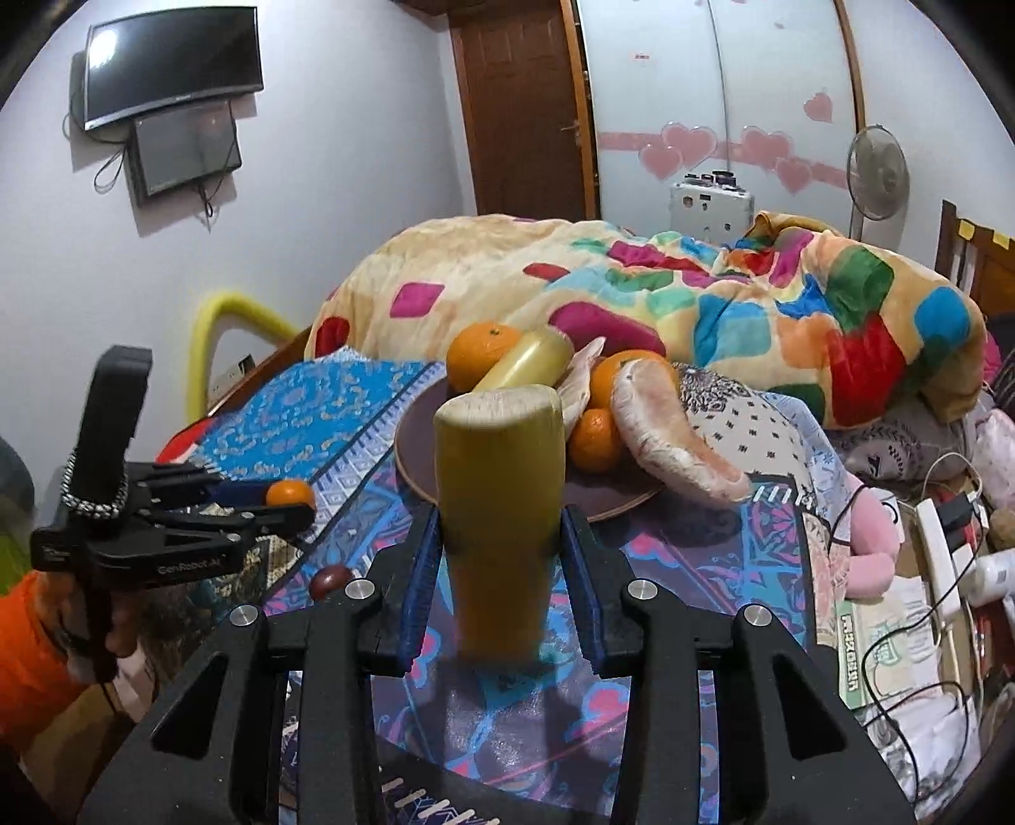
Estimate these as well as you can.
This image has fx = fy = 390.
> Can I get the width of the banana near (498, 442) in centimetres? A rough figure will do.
3 cm.
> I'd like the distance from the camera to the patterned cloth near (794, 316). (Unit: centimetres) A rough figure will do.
45 cm.
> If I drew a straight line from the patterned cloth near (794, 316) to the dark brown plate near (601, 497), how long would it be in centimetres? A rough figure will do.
51 cm.
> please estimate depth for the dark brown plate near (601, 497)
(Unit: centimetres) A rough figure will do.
21 cm.
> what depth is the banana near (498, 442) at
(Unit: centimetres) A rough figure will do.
9 cm.
